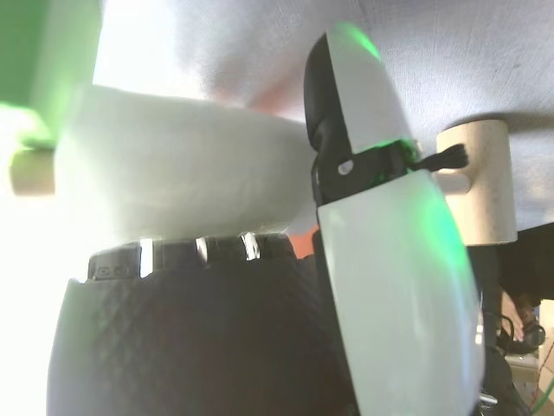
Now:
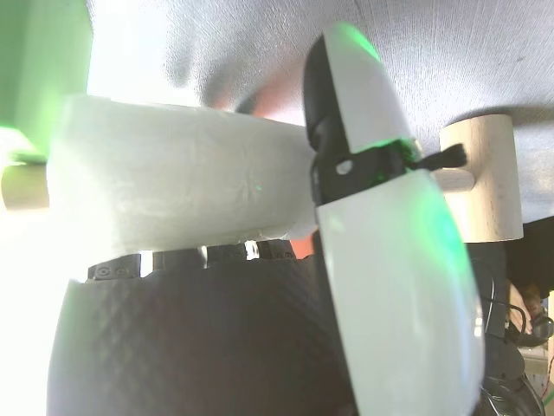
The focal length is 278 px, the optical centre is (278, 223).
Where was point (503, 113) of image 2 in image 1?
[498, 118]
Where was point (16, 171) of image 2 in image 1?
[26, 155]
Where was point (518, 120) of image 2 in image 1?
[513, 127]
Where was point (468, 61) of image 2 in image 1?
[467, 67]
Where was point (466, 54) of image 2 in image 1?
[464, 59]
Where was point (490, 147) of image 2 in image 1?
[486, 152]
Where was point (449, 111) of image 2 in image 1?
[447, 115]
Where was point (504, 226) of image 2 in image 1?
[498, 229]
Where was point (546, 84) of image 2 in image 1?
[541, 91]
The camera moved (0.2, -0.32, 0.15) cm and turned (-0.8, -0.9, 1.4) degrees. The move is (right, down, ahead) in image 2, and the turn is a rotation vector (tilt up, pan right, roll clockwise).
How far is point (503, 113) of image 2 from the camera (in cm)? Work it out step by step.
Match in image 1: (498, 118)
Lens distortion: too large to triangulate
Depth: about 14.2 cm
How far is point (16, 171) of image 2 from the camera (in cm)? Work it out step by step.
Match in image 1: (26, 155)
Lens distortion: too large to triangulate
Depth: about 7.2 cm
